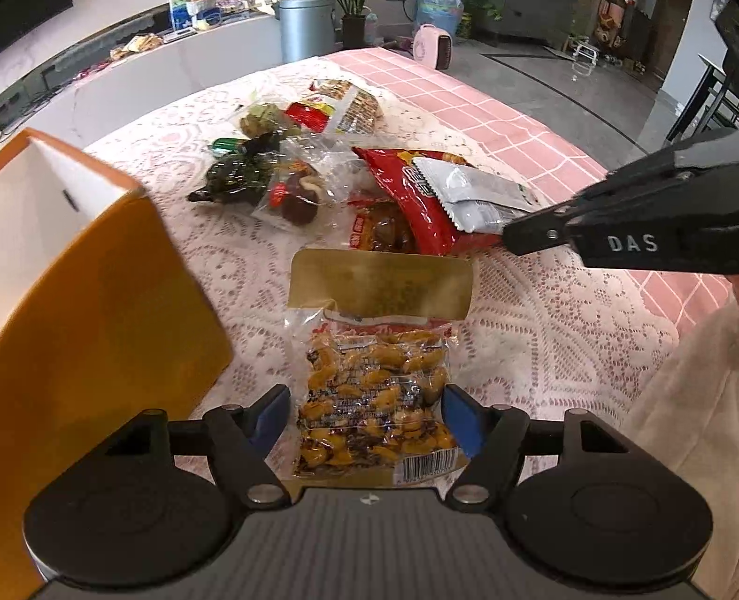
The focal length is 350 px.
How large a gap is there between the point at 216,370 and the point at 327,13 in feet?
5.212

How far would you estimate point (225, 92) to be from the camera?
37.0 centimetres

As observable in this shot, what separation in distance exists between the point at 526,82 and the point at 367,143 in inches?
75.99

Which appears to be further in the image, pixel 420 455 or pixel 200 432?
pixel 420 455

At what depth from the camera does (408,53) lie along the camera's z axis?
1.591 m

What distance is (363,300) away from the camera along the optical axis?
0.493ft

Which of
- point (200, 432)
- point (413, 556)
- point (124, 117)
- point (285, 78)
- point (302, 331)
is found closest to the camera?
point (413, 556)

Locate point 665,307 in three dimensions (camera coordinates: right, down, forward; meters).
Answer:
(0.244, 0.004, 0.212)

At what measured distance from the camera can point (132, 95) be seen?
1.046 metres

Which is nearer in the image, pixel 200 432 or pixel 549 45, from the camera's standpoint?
pixel 200 432

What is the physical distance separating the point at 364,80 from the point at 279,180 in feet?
0.944

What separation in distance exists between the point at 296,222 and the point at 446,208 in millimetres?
93

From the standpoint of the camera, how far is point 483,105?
0.366m

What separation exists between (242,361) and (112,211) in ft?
0.379

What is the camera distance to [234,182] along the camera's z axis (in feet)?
0.729

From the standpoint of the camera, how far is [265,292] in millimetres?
201

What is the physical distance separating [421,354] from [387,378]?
0.71 inches

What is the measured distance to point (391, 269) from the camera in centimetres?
14.8

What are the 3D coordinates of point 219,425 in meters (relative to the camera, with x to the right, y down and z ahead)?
(-0.041, 0.034, 0.085)

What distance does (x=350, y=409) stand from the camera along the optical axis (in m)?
0.129

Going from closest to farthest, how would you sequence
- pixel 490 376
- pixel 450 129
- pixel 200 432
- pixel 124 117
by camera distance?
pixel 200 432 < pixel 490 376 < pixel 450 129 < pixel 124 117

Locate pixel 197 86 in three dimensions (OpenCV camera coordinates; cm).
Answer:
(-77.1, -96.9, 122.4)

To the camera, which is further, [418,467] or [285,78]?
[285,78]
